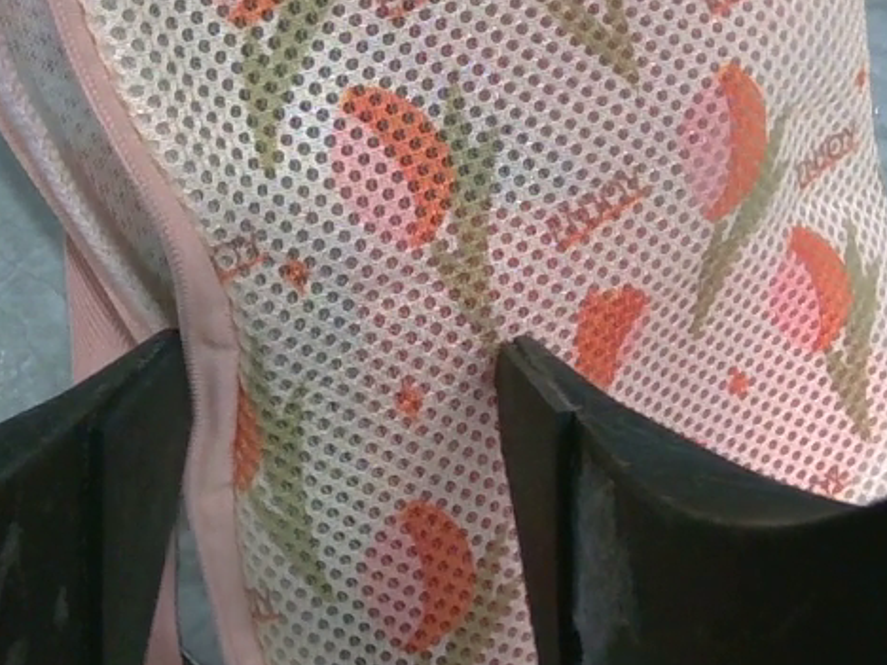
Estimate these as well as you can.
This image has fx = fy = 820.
- Are my finger tips less than 27 mm off from the bag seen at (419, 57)? Return a boolean.
- False
